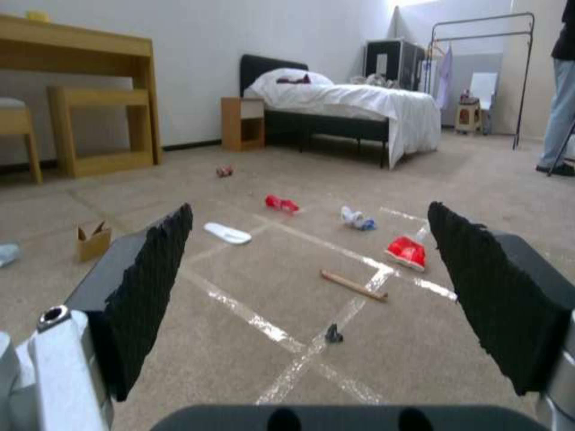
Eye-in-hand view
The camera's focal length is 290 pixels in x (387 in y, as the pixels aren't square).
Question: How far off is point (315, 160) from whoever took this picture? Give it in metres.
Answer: The depth is 2.974 metres.

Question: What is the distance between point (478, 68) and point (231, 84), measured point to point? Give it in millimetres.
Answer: Somewhere around 5084 millimetres.

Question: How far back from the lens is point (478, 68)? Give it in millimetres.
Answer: Its depth is about 5782 millimetres.

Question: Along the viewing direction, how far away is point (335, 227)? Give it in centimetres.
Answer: 150.1 centimetres, roughly.

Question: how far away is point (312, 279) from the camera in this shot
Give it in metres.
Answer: Point (312, 279) sits about 1.074 metres away.

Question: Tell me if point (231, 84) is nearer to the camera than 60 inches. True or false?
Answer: false

